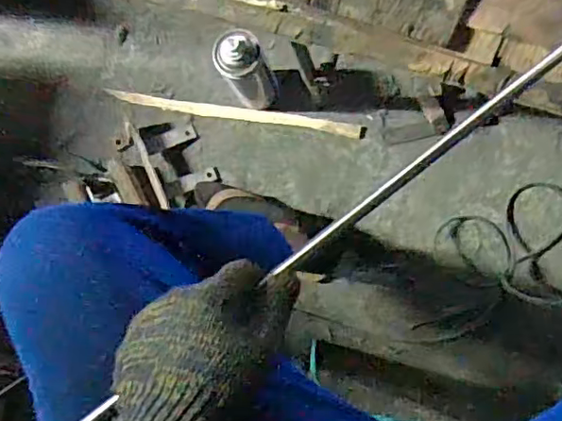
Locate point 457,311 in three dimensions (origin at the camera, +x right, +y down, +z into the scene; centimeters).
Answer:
(25.8, 14.7, 83.1)

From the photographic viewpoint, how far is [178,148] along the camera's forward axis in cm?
87.2

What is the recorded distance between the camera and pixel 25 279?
0.433 metres

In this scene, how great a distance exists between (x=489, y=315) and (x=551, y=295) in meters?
0.089

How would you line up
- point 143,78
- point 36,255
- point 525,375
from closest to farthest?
point 36,255 < point 525,375 < point 143,78

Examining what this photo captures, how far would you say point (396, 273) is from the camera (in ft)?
2.791

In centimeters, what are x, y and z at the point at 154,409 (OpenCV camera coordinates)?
(-7.6, 12.0, 35.1)

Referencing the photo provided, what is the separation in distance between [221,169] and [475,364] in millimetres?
467

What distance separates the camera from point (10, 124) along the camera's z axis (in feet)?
3.651

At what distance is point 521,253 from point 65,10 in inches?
31.28

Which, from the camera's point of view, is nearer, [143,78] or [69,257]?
[69,257]

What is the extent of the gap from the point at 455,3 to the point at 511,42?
55 millimetres

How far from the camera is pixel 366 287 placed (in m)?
0.852

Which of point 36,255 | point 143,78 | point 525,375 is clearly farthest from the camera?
point 143,78

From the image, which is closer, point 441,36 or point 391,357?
point 441,36

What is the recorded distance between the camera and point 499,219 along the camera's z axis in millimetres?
820

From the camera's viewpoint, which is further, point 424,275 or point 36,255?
point 424,275

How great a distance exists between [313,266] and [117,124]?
37.4cm

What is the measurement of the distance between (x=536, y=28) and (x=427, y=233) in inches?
16.97

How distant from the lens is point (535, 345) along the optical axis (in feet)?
2.603

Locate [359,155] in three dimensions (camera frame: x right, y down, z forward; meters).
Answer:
(0.118, -0.083, 0.859)

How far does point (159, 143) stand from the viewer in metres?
0.868

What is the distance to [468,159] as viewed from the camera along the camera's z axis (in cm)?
82.9
